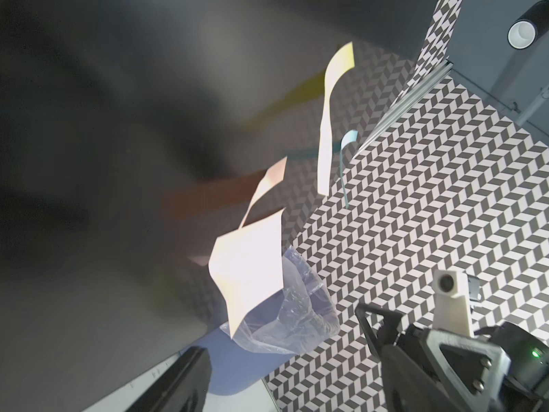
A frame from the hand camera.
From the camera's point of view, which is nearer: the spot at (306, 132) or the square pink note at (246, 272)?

The spot at (306, 132)

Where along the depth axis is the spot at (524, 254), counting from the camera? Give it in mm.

About 526 millimeters

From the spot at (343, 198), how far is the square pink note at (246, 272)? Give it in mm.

About 577 millimeters

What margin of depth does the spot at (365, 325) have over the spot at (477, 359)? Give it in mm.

About 93 millimeters

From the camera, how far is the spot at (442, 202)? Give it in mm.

About 608 millimeters

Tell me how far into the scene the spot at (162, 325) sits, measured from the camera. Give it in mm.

About 147 millimeters

